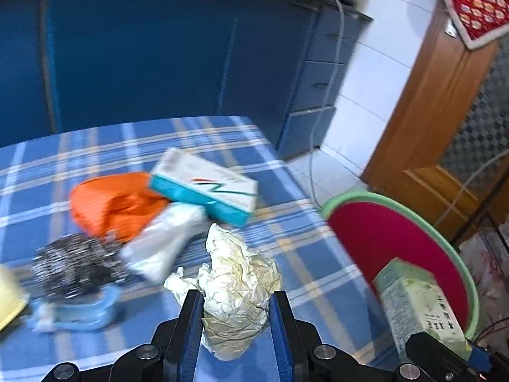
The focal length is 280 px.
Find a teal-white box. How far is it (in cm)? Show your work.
Position in the image: (205, 188)
Edge pixels: (154, 166), (255, 208)
Apparent size = √((255 - 154)² + (208 - 166)²) = 109 px
Real size ≈ 9.1 cm
Depth = focal length · real size / apparent size = 280 · 9.1 / 109 = 23.4 cm
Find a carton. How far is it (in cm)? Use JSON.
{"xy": [419, 306], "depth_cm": 15.5}
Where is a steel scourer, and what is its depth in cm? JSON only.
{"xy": [76, 264], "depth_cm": 15.8}
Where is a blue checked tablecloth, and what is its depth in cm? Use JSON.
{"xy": [17, 369], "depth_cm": 13.0}
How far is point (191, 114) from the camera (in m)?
0.73
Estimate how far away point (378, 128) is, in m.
1.18
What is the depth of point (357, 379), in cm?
6.3
